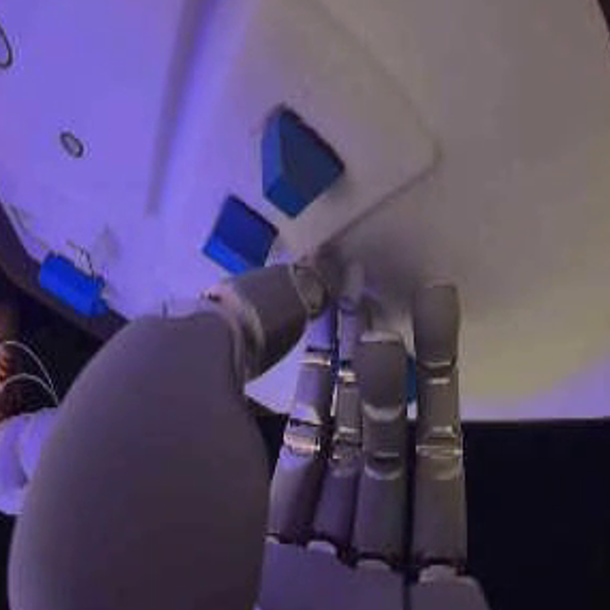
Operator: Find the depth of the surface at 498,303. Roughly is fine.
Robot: Its depth is about 4 in.
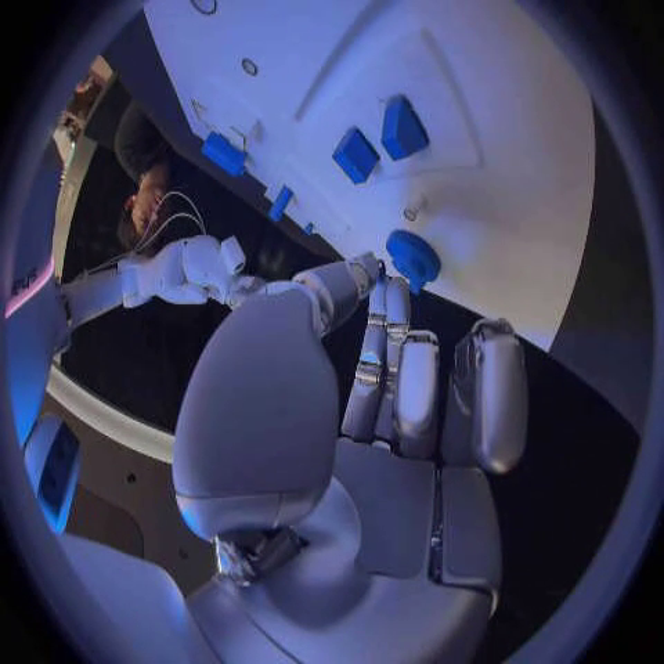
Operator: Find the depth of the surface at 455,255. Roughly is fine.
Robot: Its depth is about 5 in.
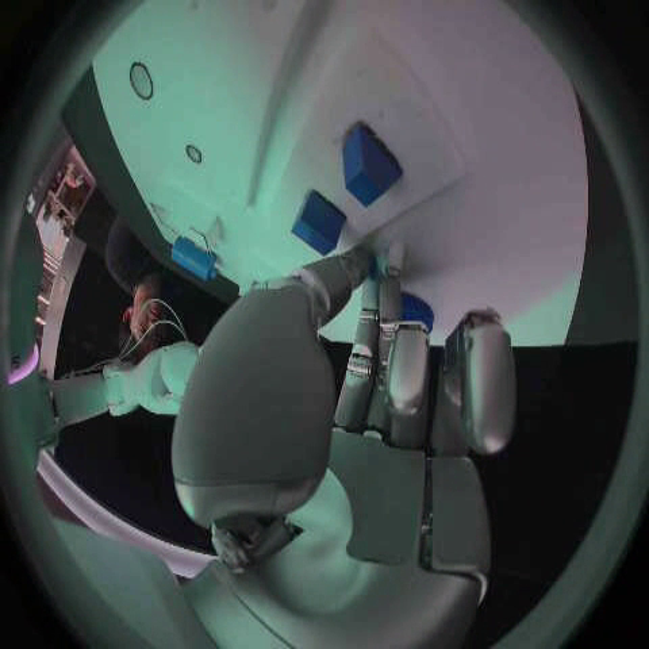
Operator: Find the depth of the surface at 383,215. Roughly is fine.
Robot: Its depth is about 3 in.
